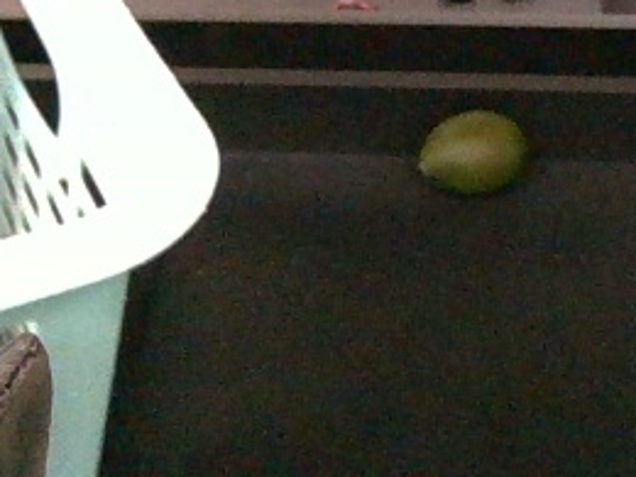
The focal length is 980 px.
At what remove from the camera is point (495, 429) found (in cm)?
59.0

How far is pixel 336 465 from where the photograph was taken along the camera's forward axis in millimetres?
569

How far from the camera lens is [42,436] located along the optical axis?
0.101m

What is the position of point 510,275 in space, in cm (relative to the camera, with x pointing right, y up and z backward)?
(13.8, -2.6, -69.9)

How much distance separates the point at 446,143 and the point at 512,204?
71mm

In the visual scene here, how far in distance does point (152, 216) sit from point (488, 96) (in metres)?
0.625

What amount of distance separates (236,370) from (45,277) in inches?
16.46

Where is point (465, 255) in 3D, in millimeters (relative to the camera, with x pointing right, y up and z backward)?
(109, -12, -716)

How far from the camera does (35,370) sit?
9.8 cm

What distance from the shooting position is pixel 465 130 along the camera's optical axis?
30.37 inches

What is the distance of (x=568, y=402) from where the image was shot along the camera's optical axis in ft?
1.981

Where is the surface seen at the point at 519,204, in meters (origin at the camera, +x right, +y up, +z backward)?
(0.160, 0.028, -0.766)

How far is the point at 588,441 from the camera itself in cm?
57.9

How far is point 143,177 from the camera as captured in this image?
20.6cm

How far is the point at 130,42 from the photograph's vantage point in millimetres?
248
